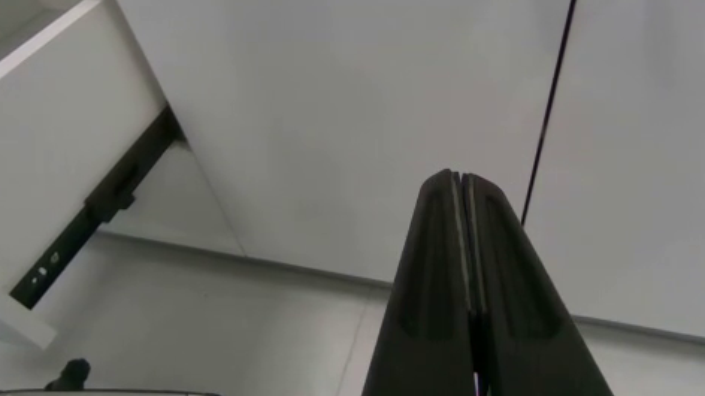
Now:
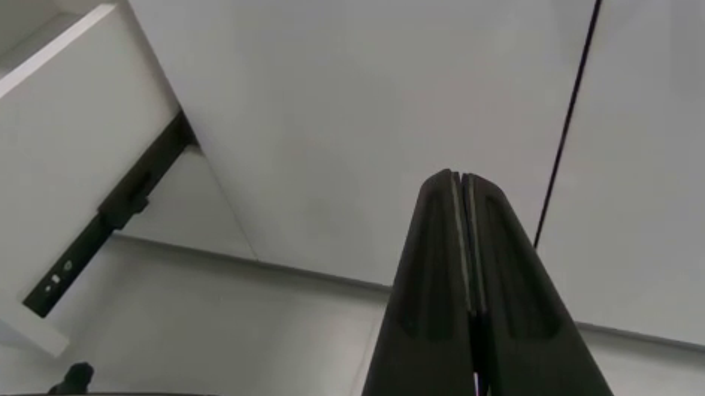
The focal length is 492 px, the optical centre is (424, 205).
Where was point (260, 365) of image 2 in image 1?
[249, 360]
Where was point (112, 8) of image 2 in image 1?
[98, 2]
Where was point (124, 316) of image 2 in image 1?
[112, 313]
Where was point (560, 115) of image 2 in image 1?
[541, 108]
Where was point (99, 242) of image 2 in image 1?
[85, 236]
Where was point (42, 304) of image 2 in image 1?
[29, 295]
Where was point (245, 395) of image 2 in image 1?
[236, 392]
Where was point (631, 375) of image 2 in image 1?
[615, 365]
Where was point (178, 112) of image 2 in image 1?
[165, 107]
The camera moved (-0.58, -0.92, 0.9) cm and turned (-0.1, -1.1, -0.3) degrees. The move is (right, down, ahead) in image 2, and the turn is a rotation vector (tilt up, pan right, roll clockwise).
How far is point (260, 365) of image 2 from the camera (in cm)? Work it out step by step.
In image 1: (249, 360)
Lens distortion: small
With the camera's turn undone = (249, 360) rotated by (0.1, 1.1, 0.3) degrees = (259, 357)
Disparity in y = 357 - 365 = -8 px, too small to triangulate
Estimated depth ≈ 74.5 cm
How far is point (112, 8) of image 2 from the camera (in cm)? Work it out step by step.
In image 1: (98, 2)
Lens distortion: small
With the camera's turn undone = (98, 2) rotated by (0.1, 1.1, 0.3) degrees = (112, 2)
Disparity in y = 2 - 8 = -6 px, too small to triangulate
Estimated depth ≈ 44.0 cm
